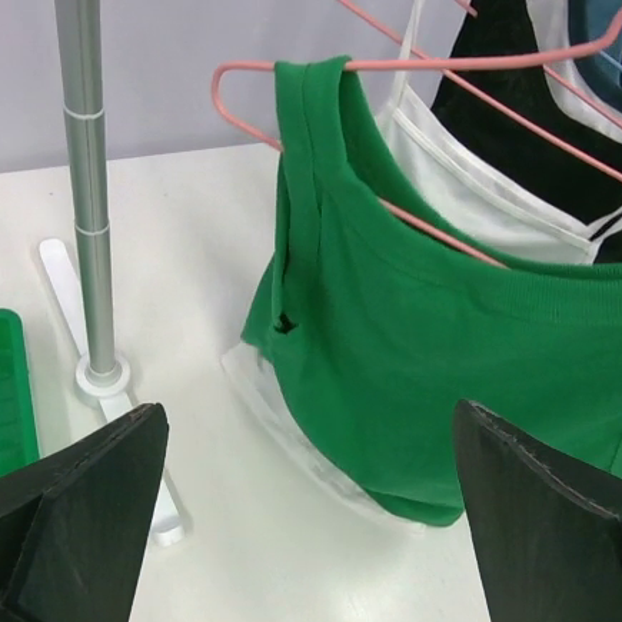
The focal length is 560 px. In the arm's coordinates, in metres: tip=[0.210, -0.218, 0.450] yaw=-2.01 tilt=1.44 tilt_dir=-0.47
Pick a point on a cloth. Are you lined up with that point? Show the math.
Cloth: at (578, 189)
Going straight down, the gripper lands at: (189, 613)
Gap right in the image ≈ 0.267 m
Gap up in the image ≈ 0.300 m
Image right, in the arm's axes = (cos(yaw), sin(yaw)) = (cos(-2.01), sin(-2.01)) = (-0.425, -0.905)
Image up, in the arm's axes = (-sin(yaw), cos(yaw)) = (0.905, -0.425)
Move = gap right * image right + gap up * image up = 0.267 * (-0.425, -0.905) + 0.300 * (0.905, -0.425) = (0.158, -0.369) m
New position = tip + move = (0.210, -0.218) + (0.158, -0.369) = (0.368, -0.587) m
Distance to move = sqrt(0.158^2 + (-0.369)^2) = 0.401 m
Lined up (within 0.02 m)? 0.401 >= 0.02, so no
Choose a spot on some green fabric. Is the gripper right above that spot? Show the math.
Green fabric: at (381, 325)
Going straight down, the gripper lands at: (189, 613)
Gap right in the image ≈ 0.078 m
Gap up in the image ≈ 0.128 m
Image right, in the arm's axes = (cos(yaw), sin(yaw)) = (cos(-2.01), sin(-2.01)) = (-0.425, -0.905)
Image up, in the arm's axes = (-sin(yaw), cos(yaw)) = (0.905, -0.425)
Move = gap right * image right + gap up * image up = 0.078 * (-0.425, -0.905) + 0.128 * (0.905, -0.425) = (0.083, -0.125) m
New position = tip + move = (0.210, -0.218) + (0.083, -0.125) = (0.293, -0.343) m
Distance to move = sqrt(0.083^2 + (-0.125)^2) = 0.150 m
Lined up (within 0.02 m)? 0.150 >= 0.02, so no
